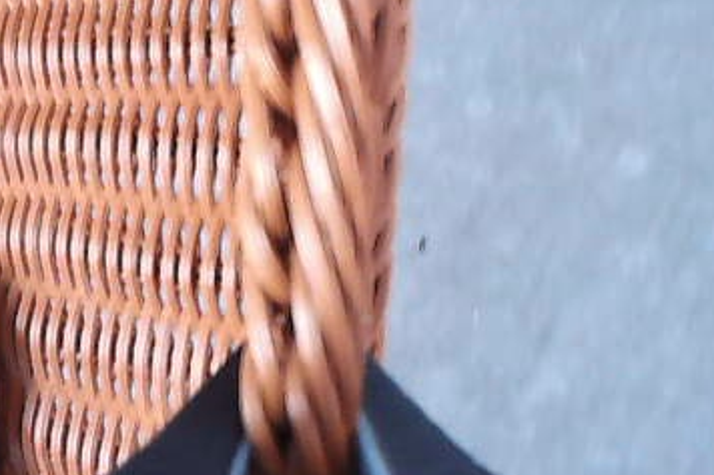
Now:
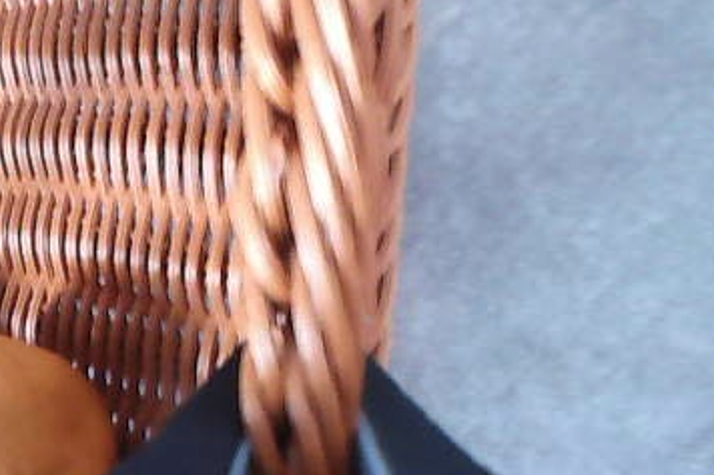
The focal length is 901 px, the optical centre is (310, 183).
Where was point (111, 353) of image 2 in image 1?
moved
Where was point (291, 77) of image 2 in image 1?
moved
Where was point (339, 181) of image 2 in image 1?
moved
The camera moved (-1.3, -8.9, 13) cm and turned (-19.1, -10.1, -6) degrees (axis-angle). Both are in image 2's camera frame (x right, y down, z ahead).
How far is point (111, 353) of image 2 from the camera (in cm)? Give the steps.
Match in image 1: it moved, so can't triangulate
Depth by eye ≈ 19.4 cm
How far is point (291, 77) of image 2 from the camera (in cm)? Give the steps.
Match in image 1: it moved, so can't triangulate
Depth by eye ≈ 9.8 cm
